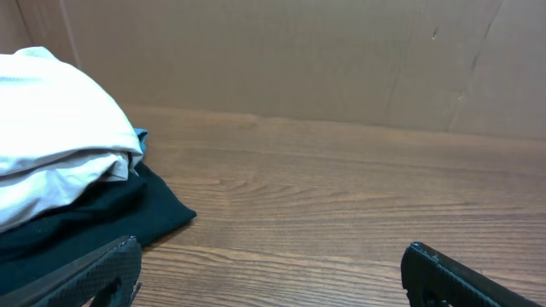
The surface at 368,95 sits 59.0cm from the camera.
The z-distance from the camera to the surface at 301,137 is 53.7cm.
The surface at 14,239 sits 21.2cm from the camera.
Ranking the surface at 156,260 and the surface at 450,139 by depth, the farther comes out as the surface at 450,139.
